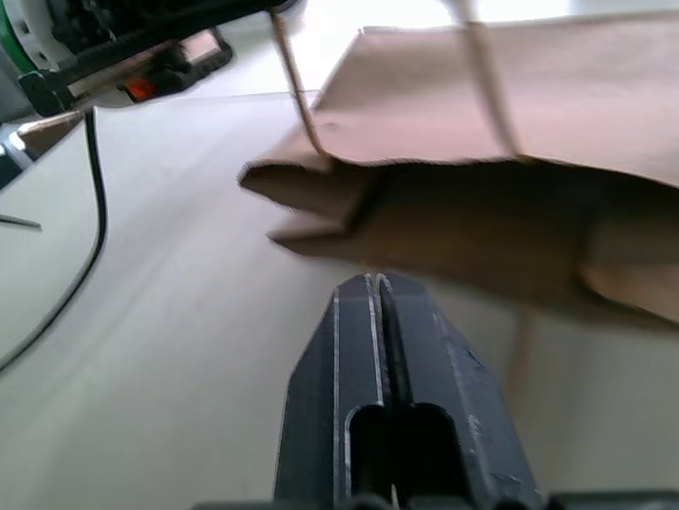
### What distance separates the point at [583, 468] from the point at [36, 40] (centimetres)? Leave out the unit.
22.8

### What distance separates the point at [74, 59] from the camera (centimetres)? Leave out the unit.
14.0

### Which sits closer to the camera, the point at [194, 221] or the point at [419, 329], in this frame?
point at [419, 329]

### depth of the point at [36, 40]
I need it in centimetres. Leave out the unit.
15.7

### Which is closer to the camera if you compare the point at [211, 294] and the point at [583, 468]?
point at [583, 468]

### How far is the point at [297, 266] from me, looking through this camera (centimetres)? Leave out the unit.
24.5

